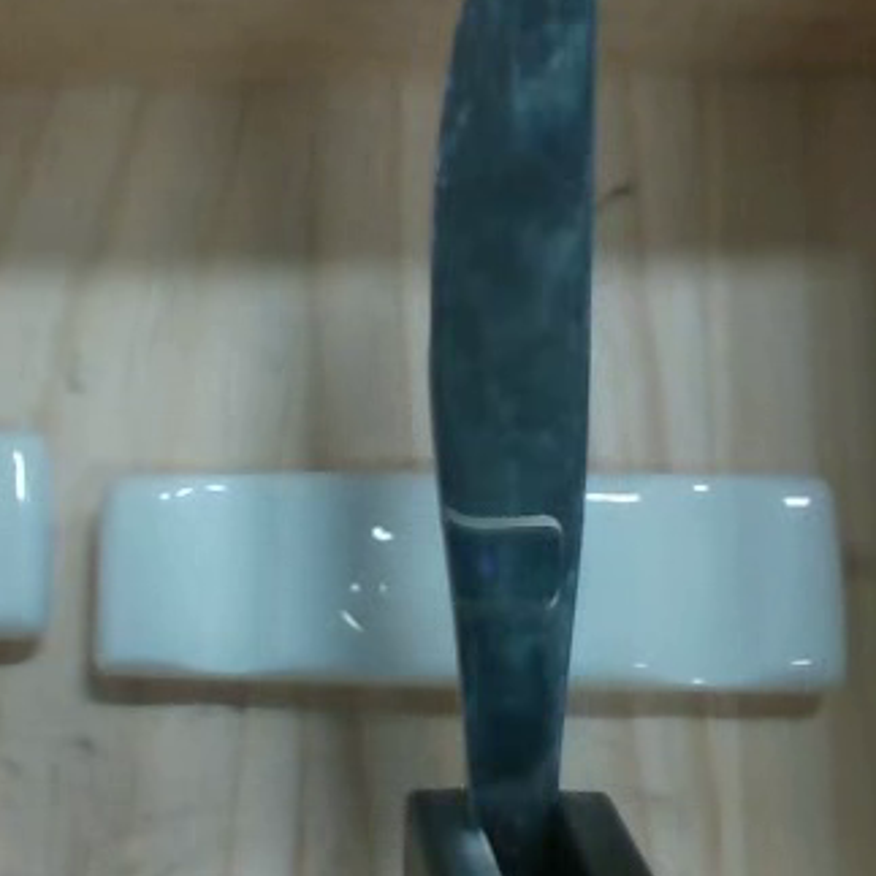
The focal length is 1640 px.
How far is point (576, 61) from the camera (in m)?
0.16
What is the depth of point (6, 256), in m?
0.28
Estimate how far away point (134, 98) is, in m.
0.28
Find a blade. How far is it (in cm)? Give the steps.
Position in the image: (513, 229)
Opposite edges: (431, 402), (586, 406)
Apparent size = sqrt((586 - 431)**2 + (406 - 402)**2) = 155 px
Real size ~ 1.6 cm
Depth = focal length * real size / apparent size = 1640 * 1.6 / 155 = 16.9 cm
